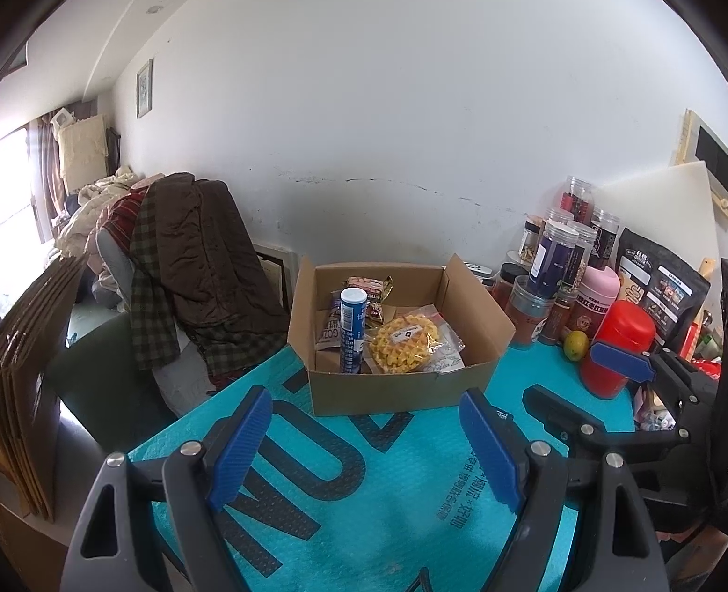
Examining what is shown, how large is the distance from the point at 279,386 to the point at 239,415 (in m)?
0.297

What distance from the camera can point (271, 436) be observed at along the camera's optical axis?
30.2cm

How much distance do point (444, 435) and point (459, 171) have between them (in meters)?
0.530

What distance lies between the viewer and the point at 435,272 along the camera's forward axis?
505 millimetres

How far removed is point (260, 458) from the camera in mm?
276

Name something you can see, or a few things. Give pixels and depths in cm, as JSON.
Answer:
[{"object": "blue tube", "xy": [352, 336], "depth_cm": 32.2}, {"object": "brown cardboard box", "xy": [401, 392], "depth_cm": 31.4}, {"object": "teal mat", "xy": [365, 510], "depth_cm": 23.4}]

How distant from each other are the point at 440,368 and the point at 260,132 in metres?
0.898

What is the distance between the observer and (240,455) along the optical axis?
3.18 inches

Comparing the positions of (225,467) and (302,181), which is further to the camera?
(302,181)

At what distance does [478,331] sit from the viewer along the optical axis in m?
0.377

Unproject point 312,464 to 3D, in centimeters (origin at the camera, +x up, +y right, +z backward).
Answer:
(-18.6, -5.7, -27.7)

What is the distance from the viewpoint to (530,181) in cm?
49.7

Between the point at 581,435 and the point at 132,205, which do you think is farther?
the point at 132,205

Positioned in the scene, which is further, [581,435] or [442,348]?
[442,348]

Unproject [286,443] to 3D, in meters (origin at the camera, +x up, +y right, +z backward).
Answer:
(-0.172, -0.092, -0.297)

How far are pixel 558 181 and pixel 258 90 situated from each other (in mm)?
908

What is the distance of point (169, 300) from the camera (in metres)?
0.635

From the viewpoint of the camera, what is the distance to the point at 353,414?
0.336 m
